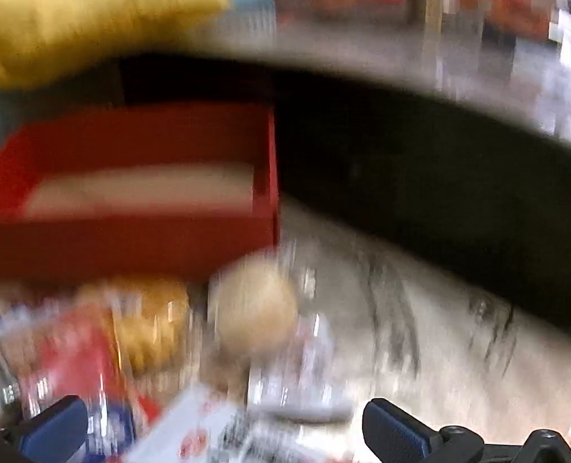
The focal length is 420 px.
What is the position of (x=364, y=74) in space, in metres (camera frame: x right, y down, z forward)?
(0.069, -0.133, 0.334)

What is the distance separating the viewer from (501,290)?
1.212ft

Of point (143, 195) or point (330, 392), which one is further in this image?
point (143, 195)

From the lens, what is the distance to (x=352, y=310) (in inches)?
12.82

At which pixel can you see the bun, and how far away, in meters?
[255, 311], 0.239 meters

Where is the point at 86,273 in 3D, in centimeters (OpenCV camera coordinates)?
(-15.0, 2.9, 29.1)

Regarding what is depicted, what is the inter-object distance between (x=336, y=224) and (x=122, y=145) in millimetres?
244

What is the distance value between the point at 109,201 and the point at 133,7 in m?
0.206

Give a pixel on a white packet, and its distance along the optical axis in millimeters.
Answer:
[238,453], 185 millimeters

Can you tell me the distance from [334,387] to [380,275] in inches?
6.05

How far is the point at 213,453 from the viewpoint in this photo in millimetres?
183

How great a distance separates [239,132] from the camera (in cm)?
42.6

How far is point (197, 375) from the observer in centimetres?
25.4

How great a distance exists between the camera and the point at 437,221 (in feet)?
1.244

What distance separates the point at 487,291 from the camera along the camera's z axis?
1.210 feet

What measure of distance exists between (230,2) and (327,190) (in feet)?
0.718

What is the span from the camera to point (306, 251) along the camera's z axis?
1.285 feet

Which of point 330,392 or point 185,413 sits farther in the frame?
point 330,392
